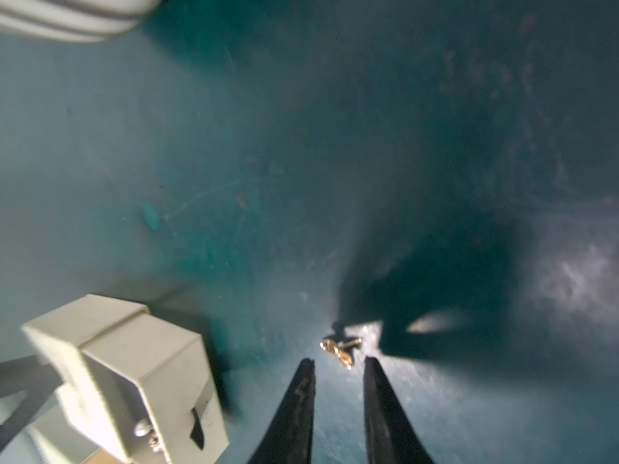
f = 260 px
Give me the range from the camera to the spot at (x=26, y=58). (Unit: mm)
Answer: 164 mm
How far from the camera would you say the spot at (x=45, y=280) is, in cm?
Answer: 25.0 cm
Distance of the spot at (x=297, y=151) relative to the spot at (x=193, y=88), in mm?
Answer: 54 mm
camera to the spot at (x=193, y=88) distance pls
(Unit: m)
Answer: 0.111 m
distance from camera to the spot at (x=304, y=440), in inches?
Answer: 2.9 in
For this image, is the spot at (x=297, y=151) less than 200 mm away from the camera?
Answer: yes
